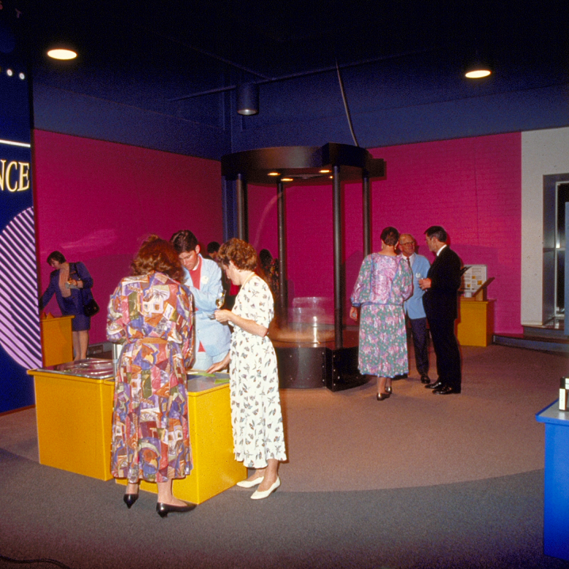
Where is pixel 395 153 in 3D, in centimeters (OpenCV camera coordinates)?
(184, -217, 924)

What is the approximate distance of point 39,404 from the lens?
3693 mm

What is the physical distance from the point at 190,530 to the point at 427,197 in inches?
286

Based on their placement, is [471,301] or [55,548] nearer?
[55,548]

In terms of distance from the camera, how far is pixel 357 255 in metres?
9.73

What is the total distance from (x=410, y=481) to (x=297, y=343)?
265cm

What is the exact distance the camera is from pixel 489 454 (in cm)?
379

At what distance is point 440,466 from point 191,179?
7.32m

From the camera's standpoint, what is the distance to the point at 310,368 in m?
5.75

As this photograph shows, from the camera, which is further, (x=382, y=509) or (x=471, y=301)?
(x=471, y=301)

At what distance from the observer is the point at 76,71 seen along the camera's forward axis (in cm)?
768

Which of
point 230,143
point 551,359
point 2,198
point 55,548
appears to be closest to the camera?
point 55,548

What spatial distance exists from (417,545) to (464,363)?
4.60 m

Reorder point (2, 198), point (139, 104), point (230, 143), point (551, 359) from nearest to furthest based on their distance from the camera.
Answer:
1. point (2, 198)
2. point (551, 359)
3. point (139, 104)
4. point (230, 143)

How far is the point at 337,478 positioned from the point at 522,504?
105 cm

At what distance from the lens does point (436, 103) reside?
8773 mm

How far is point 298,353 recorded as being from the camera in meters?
5.70

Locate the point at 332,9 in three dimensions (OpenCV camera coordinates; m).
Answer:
(0.57, -3.30, 6.70)

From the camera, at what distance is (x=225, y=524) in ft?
9.36

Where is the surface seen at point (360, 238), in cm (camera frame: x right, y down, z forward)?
(132, -80, 968)

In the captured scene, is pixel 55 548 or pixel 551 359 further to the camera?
pixel 551 359

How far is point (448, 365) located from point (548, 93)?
490cm

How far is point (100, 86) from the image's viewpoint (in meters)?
8.10
